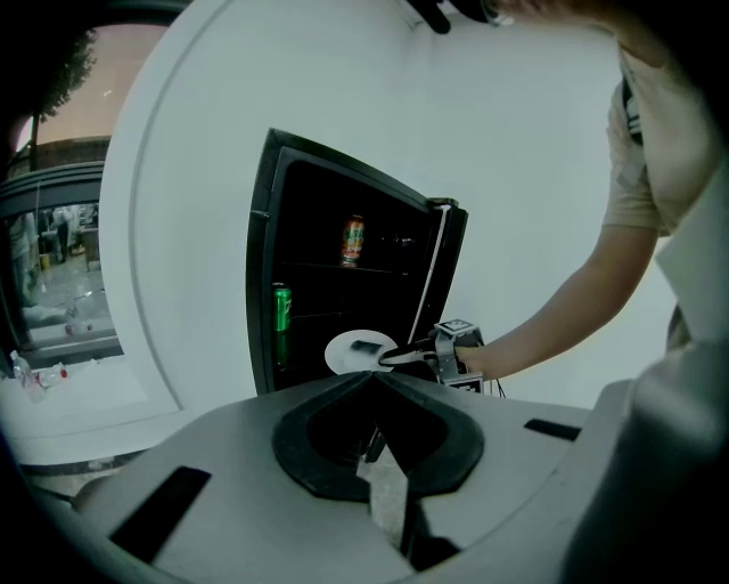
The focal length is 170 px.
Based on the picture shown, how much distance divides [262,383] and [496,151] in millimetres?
1041

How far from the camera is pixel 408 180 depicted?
0.73 meters

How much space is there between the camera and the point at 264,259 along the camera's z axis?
0.19 m

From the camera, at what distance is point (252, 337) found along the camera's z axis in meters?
0.21

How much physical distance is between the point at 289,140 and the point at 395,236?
29.8cm

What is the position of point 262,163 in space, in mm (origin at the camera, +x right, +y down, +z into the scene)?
(-118, -145, 151)

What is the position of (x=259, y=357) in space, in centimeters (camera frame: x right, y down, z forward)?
(-16.2, 10.0, 22.6)

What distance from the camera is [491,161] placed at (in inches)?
19.98

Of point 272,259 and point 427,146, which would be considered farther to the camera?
point 427,146

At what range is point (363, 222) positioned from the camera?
16.54 inches

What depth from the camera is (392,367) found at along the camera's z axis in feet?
1.00

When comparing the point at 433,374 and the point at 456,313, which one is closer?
the point at 433,374

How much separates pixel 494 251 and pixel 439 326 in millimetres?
498

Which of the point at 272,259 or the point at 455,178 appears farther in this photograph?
the point at 455,178

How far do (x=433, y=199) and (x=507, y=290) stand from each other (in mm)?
490

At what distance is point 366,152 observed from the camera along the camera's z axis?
0.61 metres

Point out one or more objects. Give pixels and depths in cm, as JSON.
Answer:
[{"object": "fridge", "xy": [342, 284], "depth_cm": 58.4}, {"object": "plate", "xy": [359, 350], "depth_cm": 33.8}]

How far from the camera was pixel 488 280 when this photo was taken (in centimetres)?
59.5
